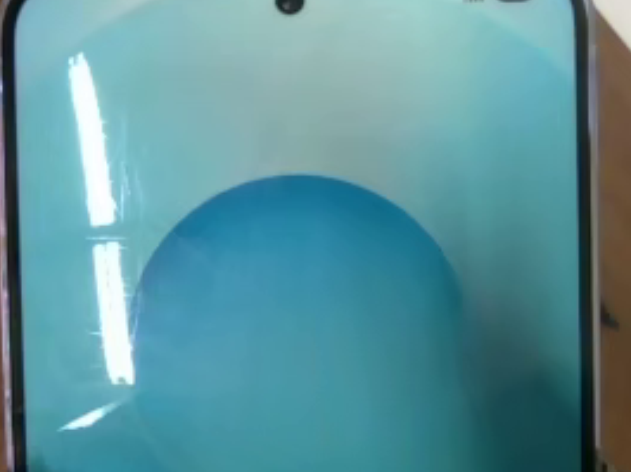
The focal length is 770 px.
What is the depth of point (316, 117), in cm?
9.2
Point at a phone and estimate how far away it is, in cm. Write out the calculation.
Pixel: (297, 124)
Opposite edges: (5, 315), (596, 308)
Apparent size = sqrt((596 - 5)^2 + (315 - 308)^2) = 591 px
Real size ≈ 7.0 cm
Distance = focal length * real size / apparent size = 770 * 7.0 / 591 = 9.1 cm
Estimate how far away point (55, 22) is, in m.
0.092
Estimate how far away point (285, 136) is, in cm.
9.2
